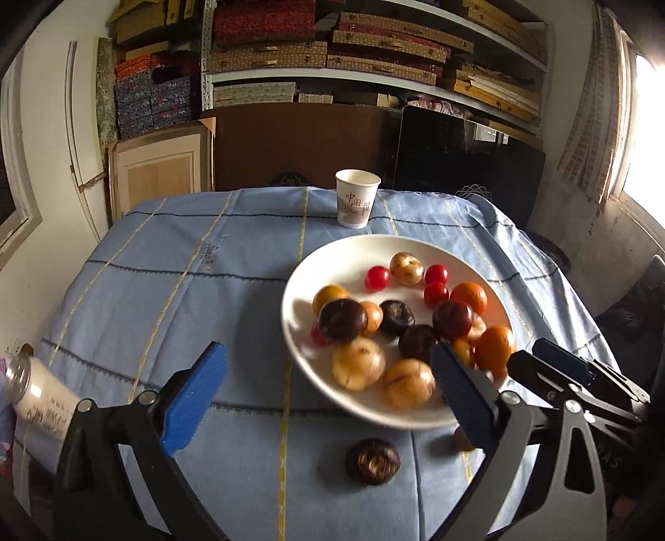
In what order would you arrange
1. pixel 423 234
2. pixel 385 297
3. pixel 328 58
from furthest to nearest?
pixel 328 58 > pixel 423 234 > pixel 385 297

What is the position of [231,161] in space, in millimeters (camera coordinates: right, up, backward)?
(-462, 536, -1068)

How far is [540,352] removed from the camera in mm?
140

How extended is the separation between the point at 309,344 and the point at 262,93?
1192 mm

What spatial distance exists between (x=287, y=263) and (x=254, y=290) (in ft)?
0.208

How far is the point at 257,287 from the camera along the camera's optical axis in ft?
0.990

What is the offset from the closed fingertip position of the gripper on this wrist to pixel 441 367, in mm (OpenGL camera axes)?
(49, -6, 32)

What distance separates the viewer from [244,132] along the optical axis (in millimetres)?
1010

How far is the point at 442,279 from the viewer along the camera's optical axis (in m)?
0.296

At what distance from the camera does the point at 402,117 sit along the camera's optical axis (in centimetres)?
94.8

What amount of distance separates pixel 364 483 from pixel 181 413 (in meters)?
0.147

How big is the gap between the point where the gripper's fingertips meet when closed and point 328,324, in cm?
7.3

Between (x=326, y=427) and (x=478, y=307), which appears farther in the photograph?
(x=478, y=307)

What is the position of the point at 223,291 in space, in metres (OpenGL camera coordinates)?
(-0.127, -0.021, -0.290)

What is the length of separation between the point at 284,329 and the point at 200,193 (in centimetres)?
43.1

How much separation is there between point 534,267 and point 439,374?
445mm

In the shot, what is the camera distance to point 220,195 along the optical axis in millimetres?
487

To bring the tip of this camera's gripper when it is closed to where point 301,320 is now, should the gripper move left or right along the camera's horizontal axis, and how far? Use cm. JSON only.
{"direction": "left", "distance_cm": 2.7}

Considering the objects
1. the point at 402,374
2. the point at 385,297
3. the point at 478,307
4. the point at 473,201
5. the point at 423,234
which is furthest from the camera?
the point at 473,201

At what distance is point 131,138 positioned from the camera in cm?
90.5

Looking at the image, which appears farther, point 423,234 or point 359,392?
point 423,234

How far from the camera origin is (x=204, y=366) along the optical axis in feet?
0.293

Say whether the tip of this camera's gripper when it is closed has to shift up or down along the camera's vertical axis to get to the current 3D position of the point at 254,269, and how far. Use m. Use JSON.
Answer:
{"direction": "up", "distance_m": 0.041}

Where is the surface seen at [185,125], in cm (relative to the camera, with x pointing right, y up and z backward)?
(-68.0, 70.7, -92.0)

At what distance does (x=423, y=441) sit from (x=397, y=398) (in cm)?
5.5

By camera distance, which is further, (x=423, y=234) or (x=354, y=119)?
(x=354, y=119)

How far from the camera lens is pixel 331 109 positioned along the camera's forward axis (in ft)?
3.241
